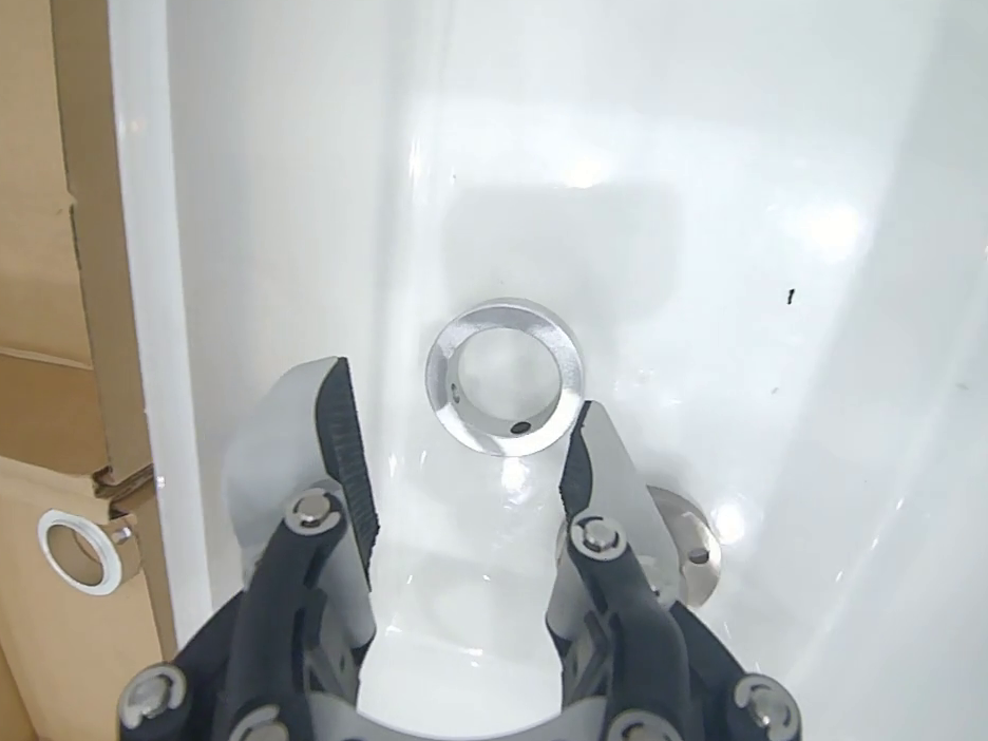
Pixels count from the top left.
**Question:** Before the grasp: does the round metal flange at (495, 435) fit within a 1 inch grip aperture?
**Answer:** No.

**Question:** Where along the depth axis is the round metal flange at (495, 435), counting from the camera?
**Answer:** 6.5 inches.

